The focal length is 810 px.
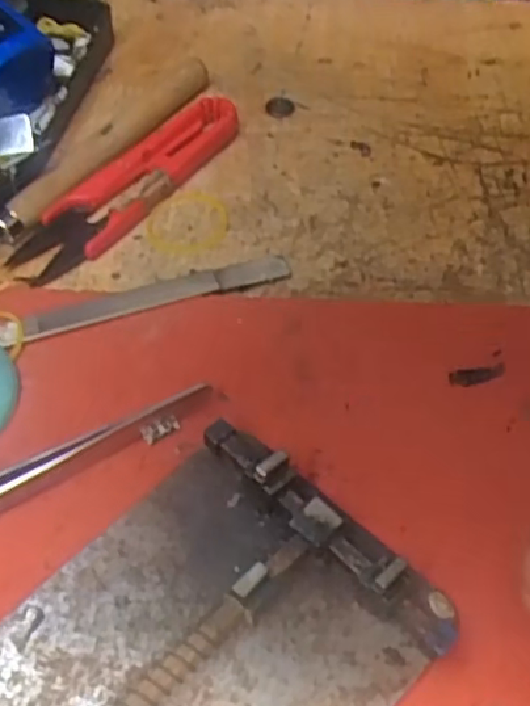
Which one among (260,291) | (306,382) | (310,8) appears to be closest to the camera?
(306,382)

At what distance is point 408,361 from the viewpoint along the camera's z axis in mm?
242

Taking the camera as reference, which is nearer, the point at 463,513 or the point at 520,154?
the point at 463,513

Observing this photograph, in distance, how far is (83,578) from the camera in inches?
7.68

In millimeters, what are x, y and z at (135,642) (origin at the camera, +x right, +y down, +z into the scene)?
(-31, 69, 187)

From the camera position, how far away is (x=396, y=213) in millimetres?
286

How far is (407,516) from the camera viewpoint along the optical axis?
21.3 centimetres

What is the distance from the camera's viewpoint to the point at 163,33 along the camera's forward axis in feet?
1.119

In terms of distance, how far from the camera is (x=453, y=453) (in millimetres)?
226

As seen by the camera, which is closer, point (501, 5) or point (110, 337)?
point (110, 337)

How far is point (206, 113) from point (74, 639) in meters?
0.196

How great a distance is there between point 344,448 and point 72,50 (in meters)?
0.207

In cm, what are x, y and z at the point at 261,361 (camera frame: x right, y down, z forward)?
(-0.1, 0.3, 24.2)

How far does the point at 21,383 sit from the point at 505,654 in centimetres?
14.9

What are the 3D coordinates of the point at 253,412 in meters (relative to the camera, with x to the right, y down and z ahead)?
(-0.003, 0.017, 0.231)

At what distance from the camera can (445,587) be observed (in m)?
0.201

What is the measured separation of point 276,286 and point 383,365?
0.046 meters

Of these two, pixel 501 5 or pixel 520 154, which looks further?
pixel 501 5

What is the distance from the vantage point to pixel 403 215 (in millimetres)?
286

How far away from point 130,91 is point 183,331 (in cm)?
12.3

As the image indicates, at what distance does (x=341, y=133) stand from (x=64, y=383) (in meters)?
0.145

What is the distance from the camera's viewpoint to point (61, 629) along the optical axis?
0.614 ft

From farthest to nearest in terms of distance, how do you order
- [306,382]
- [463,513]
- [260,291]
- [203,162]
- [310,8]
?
[310,8], [203,162], [260,291], [306,382], [463,513]
